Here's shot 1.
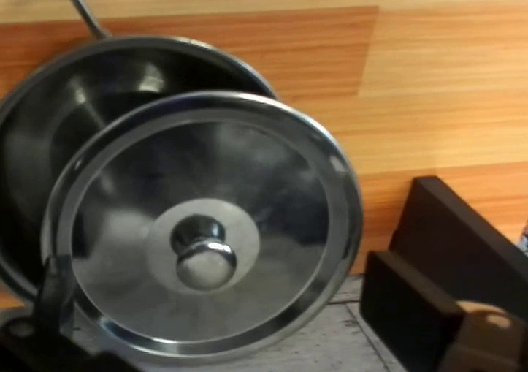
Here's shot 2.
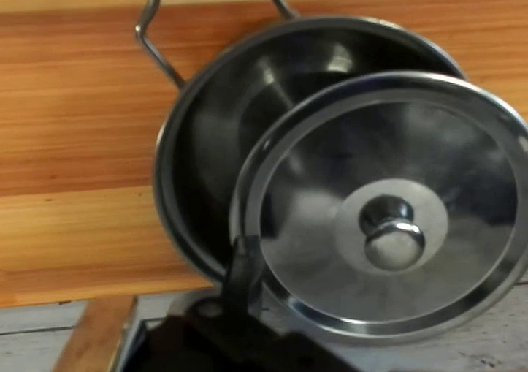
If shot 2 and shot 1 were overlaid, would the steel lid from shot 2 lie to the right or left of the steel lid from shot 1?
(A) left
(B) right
B

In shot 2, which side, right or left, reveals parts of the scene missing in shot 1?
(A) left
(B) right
A

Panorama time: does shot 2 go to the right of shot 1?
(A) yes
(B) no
B

